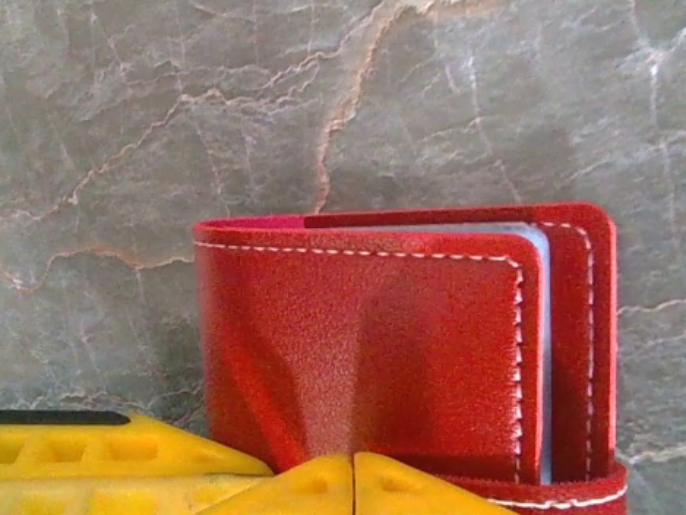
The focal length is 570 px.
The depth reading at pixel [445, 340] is 0.085m.
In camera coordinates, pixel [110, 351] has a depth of 0.157m.
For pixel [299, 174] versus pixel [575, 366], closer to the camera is pixel [575, 366].
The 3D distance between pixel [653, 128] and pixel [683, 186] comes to 0.010m.
